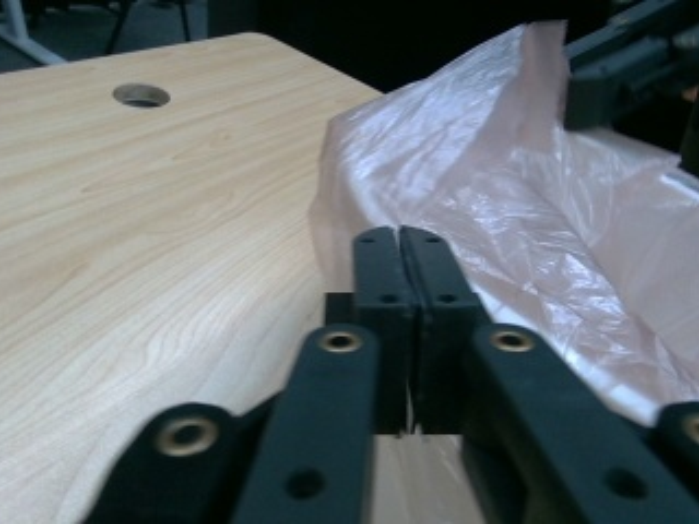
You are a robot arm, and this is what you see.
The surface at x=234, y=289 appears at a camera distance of thirty centimetres.
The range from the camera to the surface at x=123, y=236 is thirty-one centimetres.
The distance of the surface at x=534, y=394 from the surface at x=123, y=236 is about thirty centimetres.
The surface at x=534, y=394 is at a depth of six centimetres.
